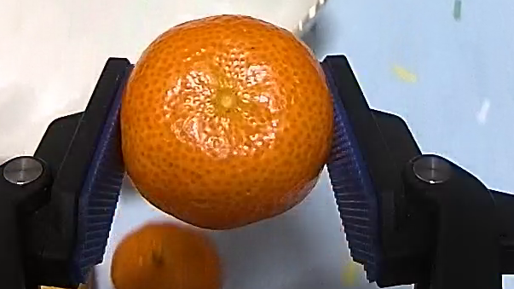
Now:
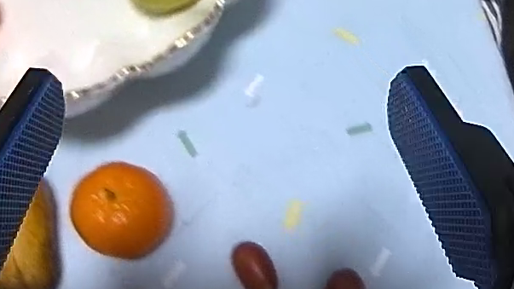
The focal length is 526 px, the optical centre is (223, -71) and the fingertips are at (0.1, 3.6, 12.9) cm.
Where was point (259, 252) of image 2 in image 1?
out of view
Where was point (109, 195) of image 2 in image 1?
[156, 258]
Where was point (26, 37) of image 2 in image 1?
[56, 75]
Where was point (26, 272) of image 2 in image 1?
out of view
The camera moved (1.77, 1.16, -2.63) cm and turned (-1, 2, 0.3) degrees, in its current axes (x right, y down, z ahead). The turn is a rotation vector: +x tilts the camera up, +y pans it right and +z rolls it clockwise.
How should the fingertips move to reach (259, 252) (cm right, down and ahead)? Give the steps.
In image 1: out of view, so can't triangulate
Estimated depth: about 20.2 cm
Right of the camera: about 1.6 cm
Down from the camera: about 14.4 cm
Offset = (right, down, depth) - fingertips = (1.6, 14.4, 20.2) - (0.1, 3.6, 12.9) = (1.5, 10.8, 7.3) cm
Would the fingertips close on that exact spot? no
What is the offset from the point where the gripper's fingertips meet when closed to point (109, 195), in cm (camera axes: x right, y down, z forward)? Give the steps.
In image 1: (156, 258)
Lens distortion: too large to triangulate
Estimated depth: about 20.3 cm
Right of the camera: about -4.9 cm
Down from the camera: about 11.5 cm
Offset = (right, down, depth) - fingertips = (-4.9, 11.5, 20.3) - (0.1, 3.6, 12.9) = (-5.0, 7.9, 7.4) cm
Would the fingertips close on that exact spot? no
